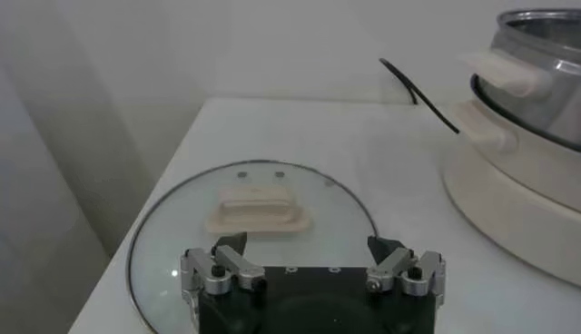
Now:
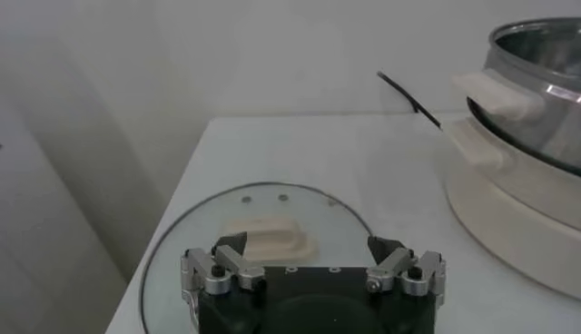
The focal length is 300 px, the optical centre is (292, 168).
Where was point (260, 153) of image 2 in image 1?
[258, 134]
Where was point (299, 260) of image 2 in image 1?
[294, 233]
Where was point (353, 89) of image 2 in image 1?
[354, 76]
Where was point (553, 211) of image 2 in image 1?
[554, 192]
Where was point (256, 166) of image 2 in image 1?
[253, 145]
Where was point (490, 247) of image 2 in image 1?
[487, 232]
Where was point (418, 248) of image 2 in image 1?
[415, 230]
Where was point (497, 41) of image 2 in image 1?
[505, 22]
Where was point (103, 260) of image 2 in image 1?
[89, 239]
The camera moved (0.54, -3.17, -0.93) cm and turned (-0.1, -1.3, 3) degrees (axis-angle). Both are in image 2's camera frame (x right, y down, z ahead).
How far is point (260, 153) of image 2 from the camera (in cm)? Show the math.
Same point in image 1: (258, 134)
Lens distortion: small
With the camera's turn undone = (258, 134) rotated by (0.1, 1.3, -3) degrees = (263, 135)
Disparity in y = 135 - 153 = -18 px
Pixels from centre = 135 - 168 = -33 px
Depth = (focal length · move down - pixels from centre · move ahead) / disparity = (300 · (-3.17) - (-33) · (-0.93)) / (-18) = (-951 - 30.69) / (-18) = -981.69 / (-18) = 54.5 cm
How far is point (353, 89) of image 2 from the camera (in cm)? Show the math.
Same point in image 1: (354, 76)
Lens distortion: small
With the camera's turn undone = (354, 76) rotated by (0.1, 1.3, -3) degrees = (356, 72)
Disparity in y = 72 - 89 = -17 px
Pixels from centre = 72 - 168 = -96 px
Depth = (focal length · move down - pixels from centre · move ahead) / disparity = (300 · (-3.17) - (-96) · (-0.93)) / (-17) = (-951 - 89.28) / (-17) = -1040.28 / (-17) = 61.2 cm
